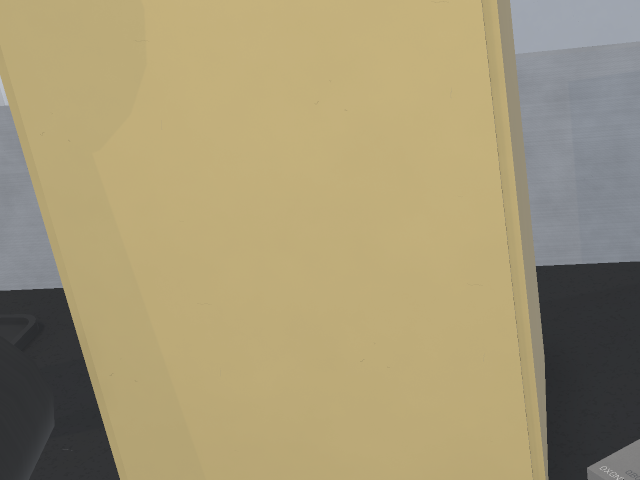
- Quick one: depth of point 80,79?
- 57.5 cm
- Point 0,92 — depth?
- 207.7 cm
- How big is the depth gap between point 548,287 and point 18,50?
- 34.2 cm
